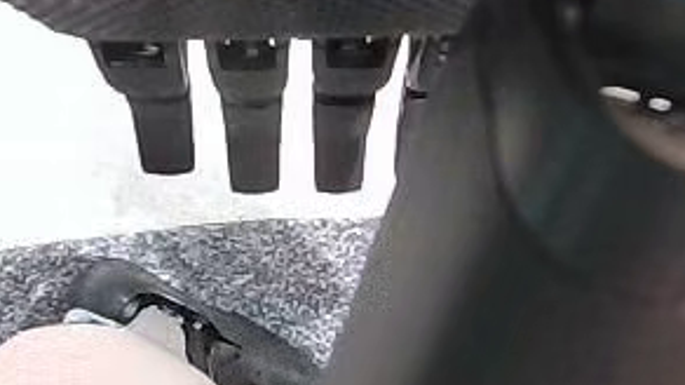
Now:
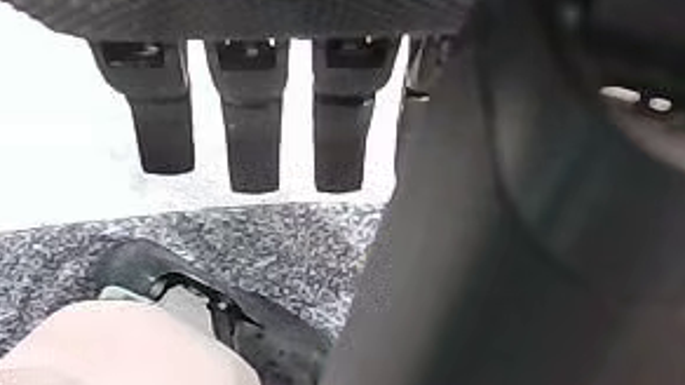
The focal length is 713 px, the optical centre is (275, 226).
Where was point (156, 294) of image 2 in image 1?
[127, 316]
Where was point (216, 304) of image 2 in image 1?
[191, 324]
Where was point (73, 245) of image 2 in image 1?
[46, 266]
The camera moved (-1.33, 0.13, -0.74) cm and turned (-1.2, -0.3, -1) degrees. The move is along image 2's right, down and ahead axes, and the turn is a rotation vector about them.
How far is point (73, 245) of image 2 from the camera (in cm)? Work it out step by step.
Match in image 1: (46, 266)
Lens distortion: small
Without the rotation = (46, 266) rotated by (1.2, 0.3, 1) degrees = (50, 247)
Disparity in x = 50 - 73 = -23 px
Pixels from centre = 50 - 275 = -225 px
Depth = (focal length * move right - pixels from centre * move ahead) / disparity = (713 * (-1.33) - (-225) * (-0.74)) / (-23) = (-948.29 - 166.5) / (-23) = -1114.79 / (-23) = 48.5 cm
